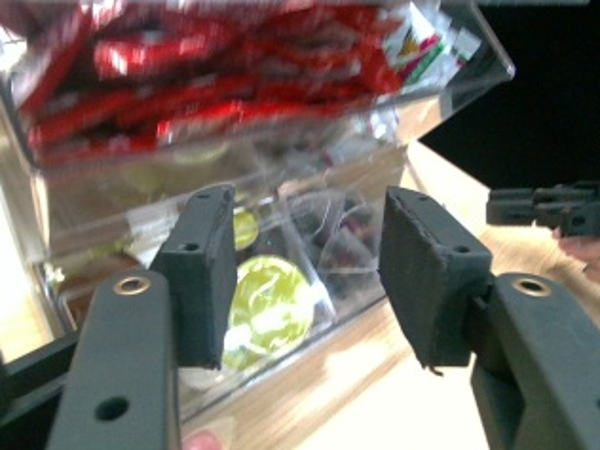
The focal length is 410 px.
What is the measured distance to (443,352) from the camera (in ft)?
0.277

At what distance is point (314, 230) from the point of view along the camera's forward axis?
0.958 ft

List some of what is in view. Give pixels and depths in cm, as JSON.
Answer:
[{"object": "round lime-green pack", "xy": [266, 308], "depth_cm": 22.1}]

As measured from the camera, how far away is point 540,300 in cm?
6.9

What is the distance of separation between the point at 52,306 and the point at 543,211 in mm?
394

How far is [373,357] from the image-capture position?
323mm

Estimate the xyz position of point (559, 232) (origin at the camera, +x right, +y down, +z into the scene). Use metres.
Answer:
(0.247, 0.007, 0.401)

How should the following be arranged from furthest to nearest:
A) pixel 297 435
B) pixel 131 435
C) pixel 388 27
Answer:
pixel 297 435, pixel 388 27, pixel 131 435

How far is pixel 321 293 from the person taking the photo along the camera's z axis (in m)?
0.242

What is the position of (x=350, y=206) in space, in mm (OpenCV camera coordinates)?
(38, -14, 316)

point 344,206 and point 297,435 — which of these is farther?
point 344,206

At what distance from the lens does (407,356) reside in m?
0.331

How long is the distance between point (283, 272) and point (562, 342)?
0.180m

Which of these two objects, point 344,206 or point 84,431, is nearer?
point 84,431

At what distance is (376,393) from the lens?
301 millimetres

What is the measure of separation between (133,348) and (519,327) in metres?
0.058

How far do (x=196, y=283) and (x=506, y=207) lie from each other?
1.273 ft

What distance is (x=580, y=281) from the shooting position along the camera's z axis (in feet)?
1.503
